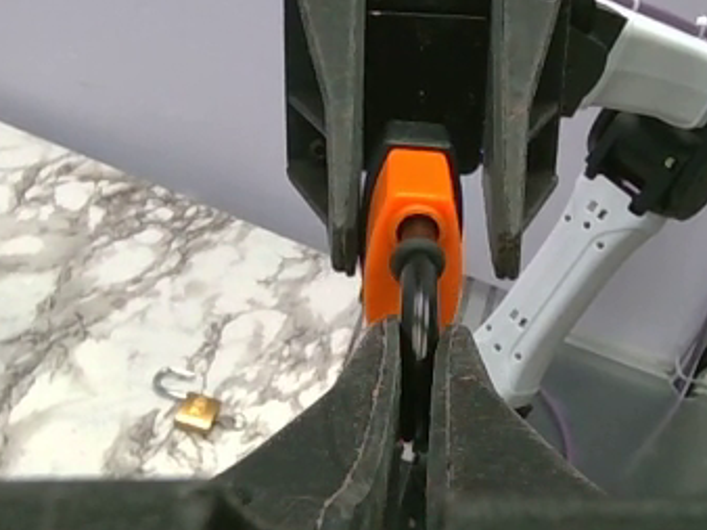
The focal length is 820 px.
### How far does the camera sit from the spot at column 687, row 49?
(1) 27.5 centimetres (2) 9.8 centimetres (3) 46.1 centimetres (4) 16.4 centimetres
3

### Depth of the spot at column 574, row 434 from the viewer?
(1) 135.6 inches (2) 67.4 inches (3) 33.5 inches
3

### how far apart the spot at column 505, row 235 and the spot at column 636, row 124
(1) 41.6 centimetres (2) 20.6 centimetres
1

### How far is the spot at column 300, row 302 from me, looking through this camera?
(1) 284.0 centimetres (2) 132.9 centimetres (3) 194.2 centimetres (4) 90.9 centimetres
4

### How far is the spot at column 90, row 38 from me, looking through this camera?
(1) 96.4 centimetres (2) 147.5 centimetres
1

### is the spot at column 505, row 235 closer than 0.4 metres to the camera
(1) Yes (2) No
1

